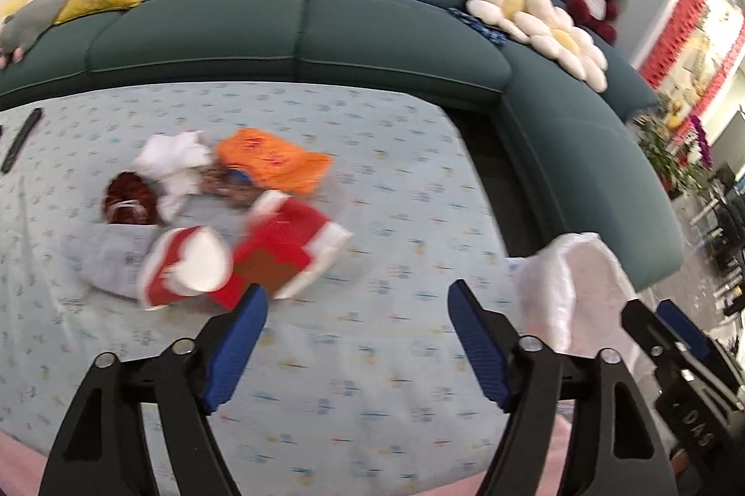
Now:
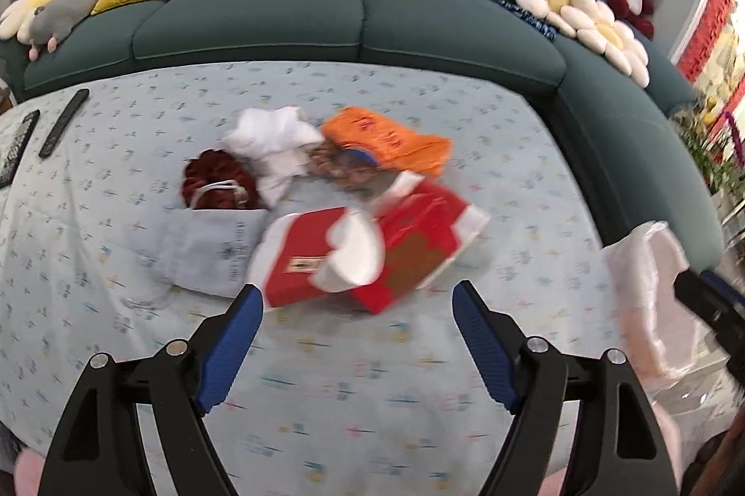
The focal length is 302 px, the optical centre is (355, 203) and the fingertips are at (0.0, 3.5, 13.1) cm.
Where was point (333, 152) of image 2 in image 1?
[222, 172]
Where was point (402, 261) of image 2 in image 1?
[255, 272]
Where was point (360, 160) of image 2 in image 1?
[243, 179]
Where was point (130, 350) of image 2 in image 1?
[63, 339]
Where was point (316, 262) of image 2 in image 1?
[171, 270]
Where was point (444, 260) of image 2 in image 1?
[299, 273]
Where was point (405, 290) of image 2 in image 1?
[268, 299]
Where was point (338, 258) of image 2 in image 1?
[182, 268]
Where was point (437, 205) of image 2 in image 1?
[279, 223]
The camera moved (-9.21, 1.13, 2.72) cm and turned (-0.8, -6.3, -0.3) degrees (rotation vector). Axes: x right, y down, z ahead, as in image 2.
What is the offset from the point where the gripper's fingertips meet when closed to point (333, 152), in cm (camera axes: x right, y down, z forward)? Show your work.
Match in image 1: (222, 172)
Lens distortion: too large to triangulate
Depth ≈ 30.8 cm
Right of the camera = (x − centre x) × depth ÷ focal length = (333 − 355) × 30.8 ÷ 302 = -2.2 cm
Down from the camera = (y − centre y) × depth ÷ focal length = (152 − 203) × 30.8 ÷ 302 = -5.2 cm
Offset = (right, down, depth) − fingertips = (-2.2, -5.2, 30.8) − (0.0, 3.5, 13.1) = (-2.2, -8.7, 17.7) cm
Between the fingers? no
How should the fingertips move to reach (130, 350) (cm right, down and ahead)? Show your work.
Match in image 1: (63, 339)
Lens distortion: too large to triangulate
Depth ≈ 18.2 cm
Right of the camera ≈ -19.3 cm
Down from the camera ≈ 12.6 cm
Offset = (right, down, depth) − fingertips = (-19.3, 12.6, 18.2) − (0.0, 3.5, 13.1) = (-19.3, 9.1, 5.1) cm
Between the fingers? no
